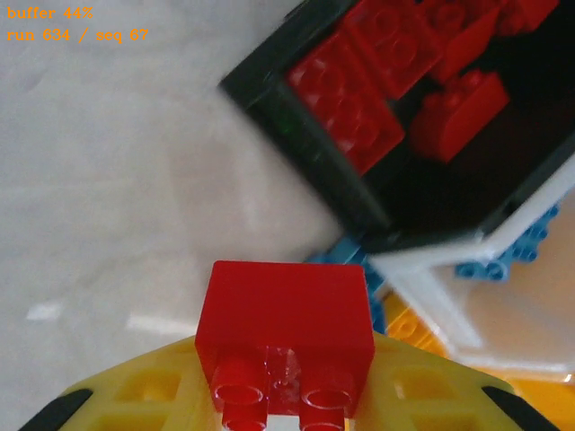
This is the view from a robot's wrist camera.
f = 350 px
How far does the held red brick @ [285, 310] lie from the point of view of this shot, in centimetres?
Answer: 6.6 cm.
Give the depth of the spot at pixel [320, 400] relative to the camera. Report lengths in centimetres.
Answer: 6.5 cm.
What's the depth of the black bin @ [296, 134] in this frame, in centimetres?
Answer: 15.6 cm.
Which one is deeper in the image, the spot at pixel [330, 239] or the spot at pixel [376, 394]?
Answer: The spot at pixel [330, 239].
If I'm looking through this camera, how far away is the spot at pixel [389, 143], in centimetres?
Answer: 18.7 cm.
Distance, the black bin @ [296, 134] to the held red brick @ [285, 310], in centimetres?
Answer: 10.5 cm.
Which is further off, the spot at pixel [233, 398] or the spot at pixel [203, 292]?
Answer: The spot at pixel [203, 292].
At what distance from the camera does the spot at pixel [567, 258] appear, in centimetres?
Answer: 23.7 cm.
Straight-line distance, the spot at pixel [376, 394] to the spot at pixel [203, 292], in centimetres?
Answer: 16.4 cm.
